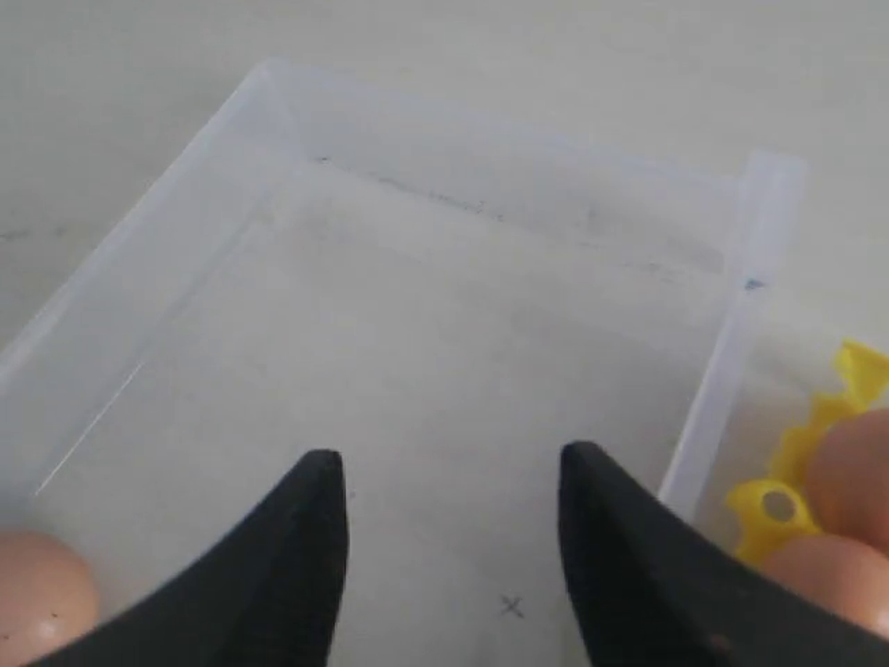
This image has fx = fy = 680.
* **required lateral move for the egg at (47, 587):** left
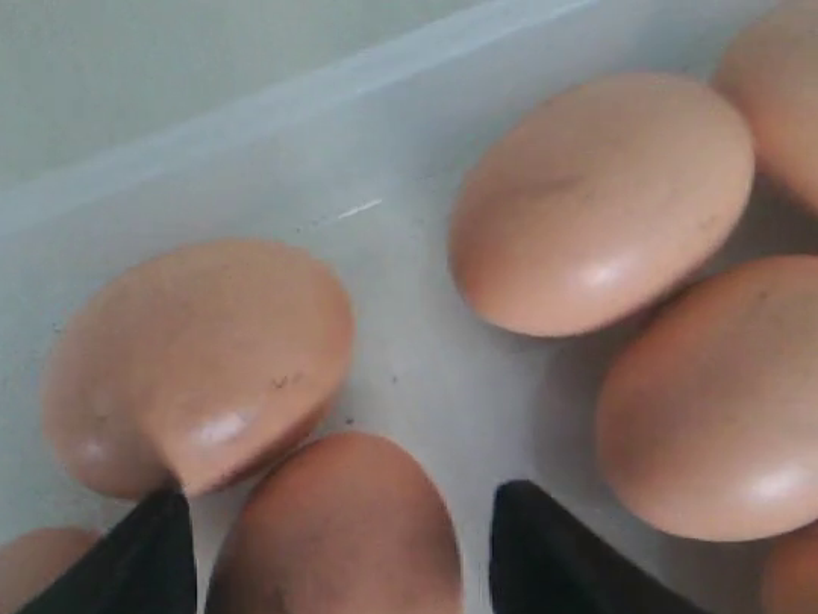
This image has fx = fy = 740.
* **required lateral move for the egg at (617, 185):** right
